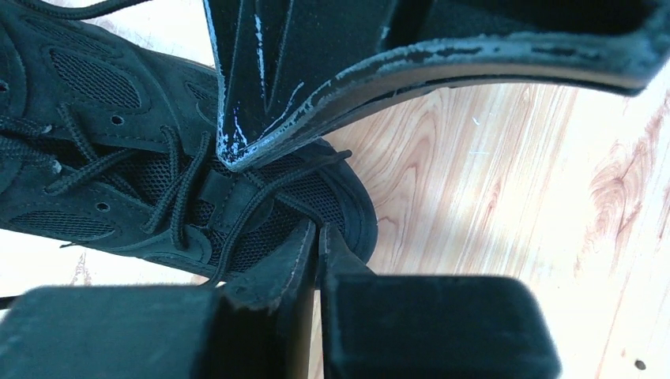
In the real scene, the point at (167, 27) and the point at (664, 173) are separated by 39.4 centimeters, point to point.
The z-distance from the camera to the point at (498, 177) is 24.8 centimeters.
Comparing the point at (313, 20) and the point at (664, 173), the smaller distance from the camera belongs to the point at (313, 20).
The range from the camera to the point at (356, 127) is 22.3 centimeters.
When the point at (390, 133) and the point at (54, 227) are compared by distance to the camera, the closer is the point at (54, 227).
